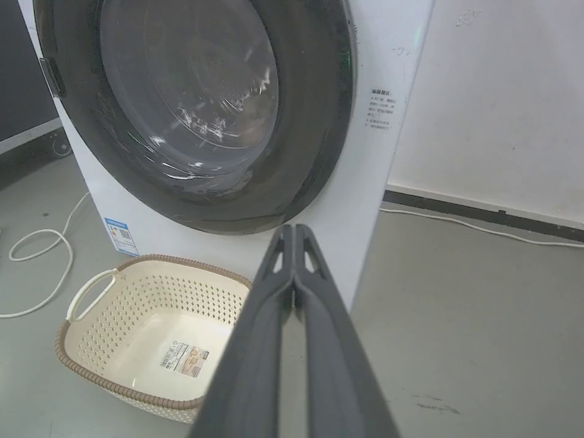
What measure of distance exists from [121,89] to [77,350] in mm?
436

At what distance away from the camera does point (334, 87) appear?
307 millimetres

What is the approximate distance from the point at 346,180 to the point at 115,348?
538 mm

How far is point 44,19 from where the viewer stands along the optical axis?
1.295ft

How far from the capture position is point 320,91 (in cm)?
31.8

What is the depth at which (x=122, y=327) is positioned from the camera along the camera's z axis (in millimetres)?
580

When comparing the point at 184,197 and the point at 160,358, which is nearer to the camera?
the point at 184,197

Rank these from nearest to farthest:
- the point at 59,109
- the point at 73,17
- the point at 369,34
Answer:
the point at 369,34
the point at 73,17
the point at 59,109

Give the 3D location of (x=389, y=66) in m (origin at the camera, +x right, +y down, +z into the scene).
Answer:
(0.107, -0.169, 0.325)

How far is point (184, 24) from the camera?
403 millimetres

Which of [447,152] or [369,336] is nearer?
[369,336]

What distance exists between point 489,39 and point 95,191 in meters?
0.976

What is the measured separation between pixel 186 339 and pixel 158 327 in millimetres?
71

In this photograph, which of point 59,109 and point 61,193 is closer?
point 59,109

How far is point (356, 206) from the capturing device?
0.445 m

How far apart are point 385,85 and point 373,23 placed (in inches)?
2.56

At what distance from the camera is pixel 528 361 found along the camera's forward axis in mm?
601

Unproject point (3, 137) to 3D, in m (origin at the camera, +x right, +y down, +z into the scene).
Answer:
(-0.976, -0.277, 0.943)

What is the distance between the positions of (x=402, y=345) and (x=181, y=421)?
44.4 centimetres

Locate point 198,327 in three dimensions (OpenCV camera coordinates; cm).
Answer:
(-19.9, 23.1, 62.7)

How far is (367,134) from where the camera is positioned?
1.235ft

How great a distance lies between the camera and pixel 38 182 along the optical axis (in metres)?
1.067

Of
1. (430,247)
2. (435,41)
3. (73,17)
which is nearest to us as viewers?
(73,17)
